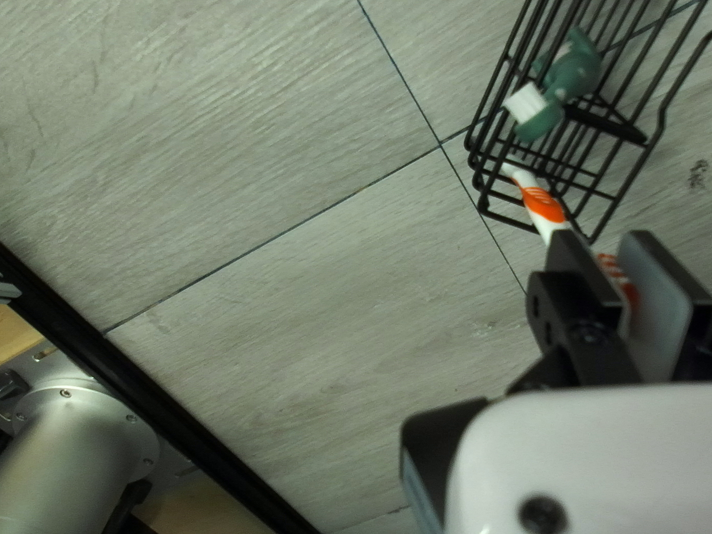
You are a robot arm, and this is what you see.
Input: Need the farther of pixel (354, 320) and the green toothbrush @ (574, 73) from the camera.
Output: pixel (354, 320)
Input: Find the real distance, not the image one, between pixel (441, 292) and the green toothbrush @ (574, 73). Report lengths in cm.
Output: 20.9 cm
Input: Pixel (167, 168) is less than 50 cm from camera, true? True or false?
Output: true
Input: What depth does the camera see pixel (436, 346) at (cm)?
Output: 41.6 cm
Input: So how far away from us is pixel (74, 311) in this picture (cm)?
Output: 42.9 cm
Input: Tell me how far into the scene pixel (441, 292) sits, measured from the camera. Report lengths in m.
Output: 0.389 m
